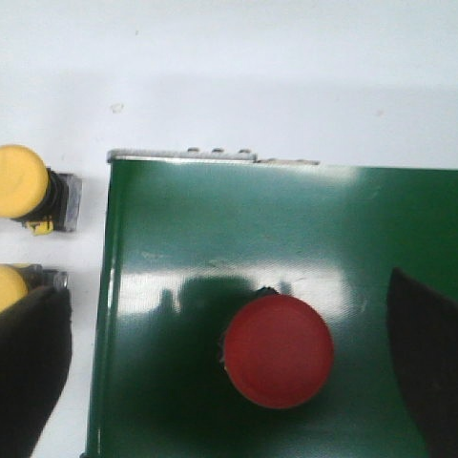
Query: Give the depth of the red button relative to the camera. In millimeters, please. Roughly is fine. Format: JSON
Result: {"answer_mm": 148}
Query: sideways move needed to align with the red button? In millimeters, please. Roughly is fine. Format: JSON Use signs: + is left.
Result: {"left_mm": -16}
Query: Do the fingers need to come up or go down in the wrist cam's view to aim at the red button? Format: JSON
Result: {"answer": "down"}
